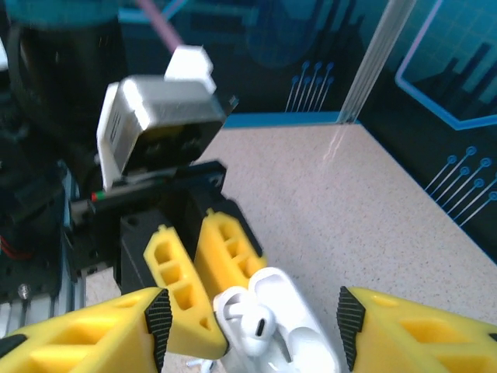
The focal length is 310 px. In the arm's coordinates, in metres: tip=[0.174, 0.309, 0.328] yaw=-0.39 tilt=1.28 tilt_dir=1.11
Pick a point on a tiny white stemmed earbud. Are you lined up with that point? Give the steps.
Tiny white stemmed earbud: pixel (250, 320)
Going straight down, the gripper lands at: (224, 367)
Gap right in the picture ≈ 0.007 m
Gap up in the picture ≈ 0.014 m
Picture right, in the arm's axes = (cos(yaw), sin(yaw)) = (cos(-0.39), sin(-0.39)) = (0.925, -0.380)
Picture up, in the arm's axes = (-sin(yaw), cos(yaw)) = (0.380, 0.925)
Move = gap right * picture right + gap up * picture up = 0.007 * (0.925, -0.380) + 0.014 * (0.380, 0.925) = (0.012, 0.010) m
Goal = tip + move = (0.174, 0.309) + (0.012, 0.010) = (0.186, 0.319) m
Length of the move = sqrt(0.012^2 + 0.010^2) = 0.016 m
Lined up (within 0.02 m)? 0.016 < 0.02, so yes
